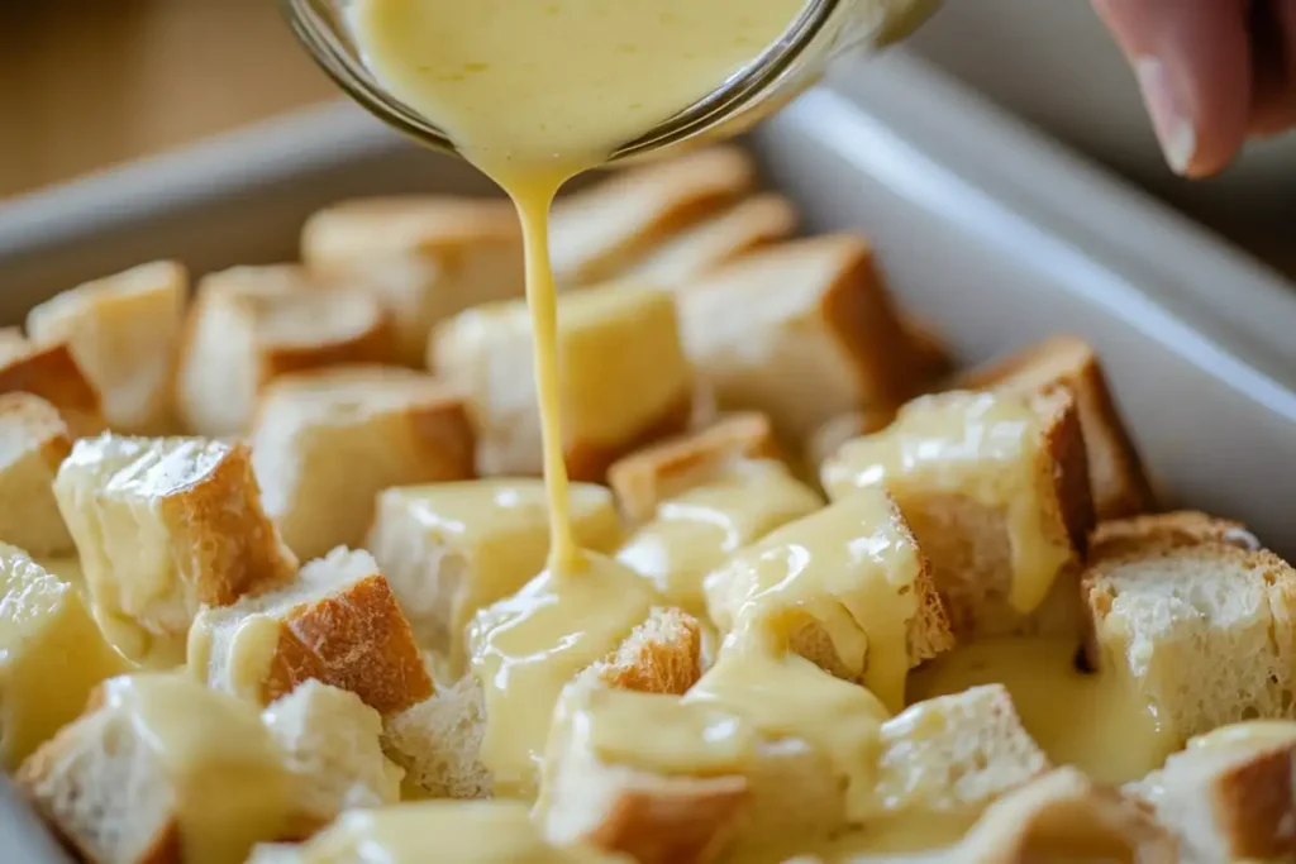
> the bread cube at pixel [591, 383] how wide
38mm
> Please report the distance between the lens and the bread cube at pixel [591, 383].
366mm
